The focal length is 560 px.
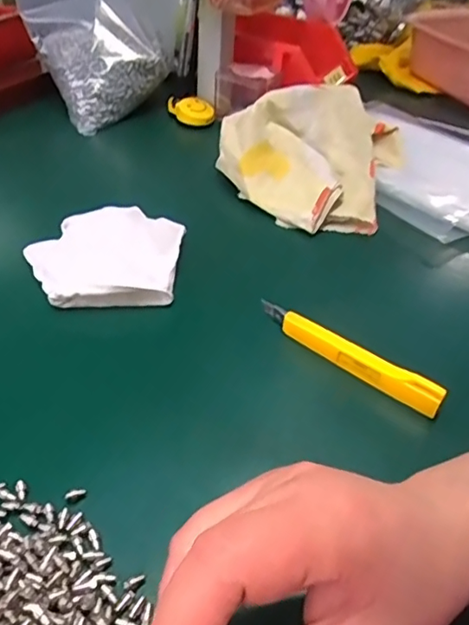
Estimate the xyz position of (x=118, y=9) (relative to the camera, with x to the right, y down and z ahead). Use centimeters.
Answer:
(-12.3, -32.1, 59.5)

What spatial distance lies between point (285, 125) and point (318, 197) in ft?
0.342

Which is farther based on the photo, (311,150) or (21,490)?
(311,150)

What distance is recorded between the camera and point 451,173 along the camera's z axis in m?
0.535

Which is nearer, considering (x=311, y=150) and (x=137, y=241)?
(x=137, y=241)

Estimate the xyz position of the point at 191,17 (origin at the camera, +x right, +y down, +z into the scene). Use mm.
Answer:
(-47, -322, 611)

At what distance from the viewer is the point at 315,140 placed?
0.538 meters

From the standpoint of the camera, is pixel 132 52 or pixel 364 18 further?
pixel 364 18

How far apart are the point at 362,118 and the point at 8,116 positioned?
1.250 feet

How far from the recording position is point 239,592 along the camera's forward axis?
0.145m

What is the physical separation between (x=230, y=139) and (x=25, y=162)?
0.254 m

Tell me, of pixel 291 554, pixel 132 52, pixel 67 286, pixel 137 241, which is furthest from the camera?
pixel 132 52

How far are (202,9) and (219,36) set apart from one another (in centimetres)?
3.1

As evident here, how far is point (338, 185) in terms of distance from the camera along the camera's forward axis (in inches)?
19.11

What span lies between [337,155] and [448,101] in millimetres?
334

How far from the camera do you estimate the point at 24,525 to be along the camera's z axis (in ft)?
0.879

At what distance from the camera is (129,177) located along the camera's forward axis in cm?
63.3

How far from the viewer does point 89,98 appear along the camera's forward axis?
0.606 m

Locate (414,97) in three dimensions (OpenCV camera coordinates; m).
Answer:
(0.250, -0.298, 0.769)

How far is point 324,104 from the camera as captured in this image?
534 mm

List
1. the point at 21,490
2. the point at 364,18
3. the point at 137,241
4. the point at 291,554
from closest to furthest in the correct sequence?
the point at 291,554 → the point at 21,490 → the point at 137,241 → the point at 364,18

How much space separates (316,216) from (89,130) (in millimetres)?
289

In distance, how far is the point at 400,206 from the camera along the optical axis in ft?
1.666
